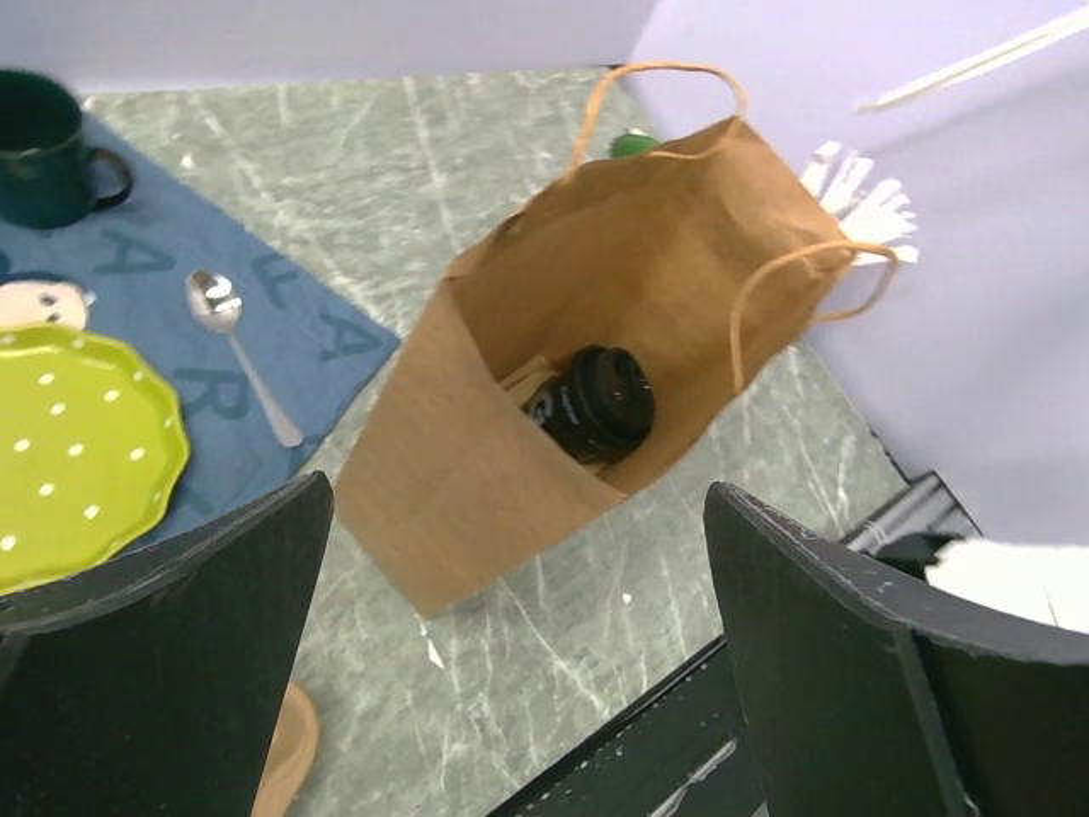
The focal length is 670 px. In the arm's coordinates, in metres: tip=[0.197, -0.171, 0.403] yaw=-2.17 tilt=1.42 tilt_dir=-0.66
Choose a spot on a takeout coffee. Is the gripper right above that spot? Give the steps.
Takeout coffee: pixel (596, 407)
Where the gripper would land: (313, 697)
Error right in the picture ≈ 0.159 m
Error up in the picture ≈ 0.203 m
Picture right, in the arm's axes = (cos(yaw), sin(yaw)) = (cos(-2.17), sin(-2.17)) = (-0.564, -0.826)
Picture up, in the arm's axes = (-sin(yaw), cos(yaw)) = (0.826, -0.564)
Move = error right × picture right + error up × picture up = 0.159 × (-0.564, -0.826) + 0.203 × (0.826, -0.564) = (0.078, -0.246) m
Goal = tip + move = (0.197, -0.171) + (0.078, -0.246) = (0.275, -0.417) m
Distance to move = √(0.078² + (-0.246)²) = 0.258 m
Lined up (within 0.02 m)? 0.258 ≥ 0.02, so no
